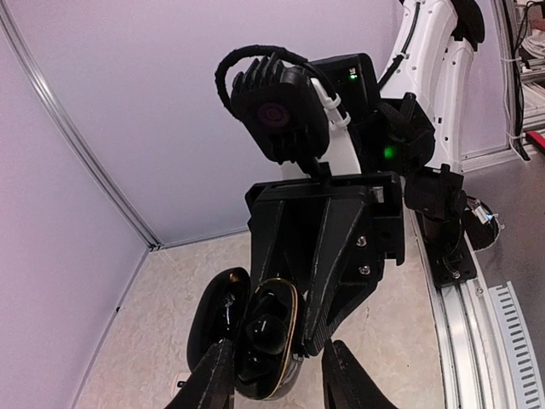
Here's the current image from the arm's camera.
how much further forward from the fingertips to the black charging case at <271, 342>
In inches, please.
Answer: 0.4 in
